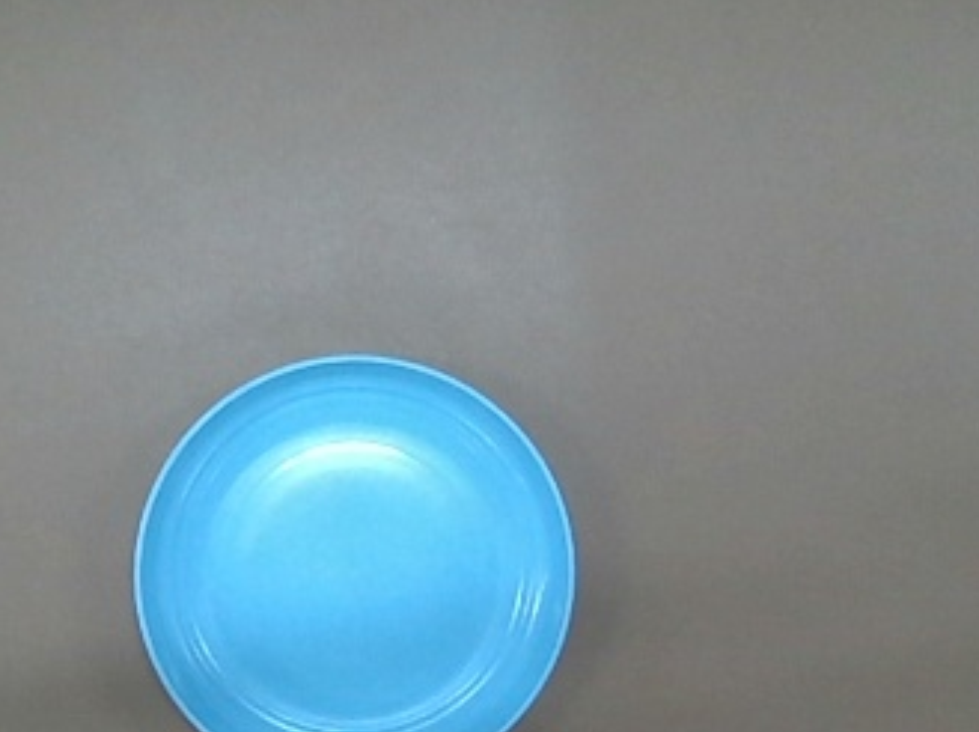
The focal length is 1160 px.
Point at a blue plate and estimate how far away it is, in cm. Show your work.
Pixel: (355, 572)
Endpoints: (135, 574), (575, 574)
Size in the image = 575 - 135 = 440 px
Real size ≈ 19.8 cm
Distance = focal length × real size / size in the image = 1160 × 19.8 / 440 = 52.2 cm
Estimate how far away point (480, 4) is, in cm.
52.6
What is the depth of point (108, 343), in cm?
53.2
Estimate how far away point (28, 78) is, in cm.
52.2
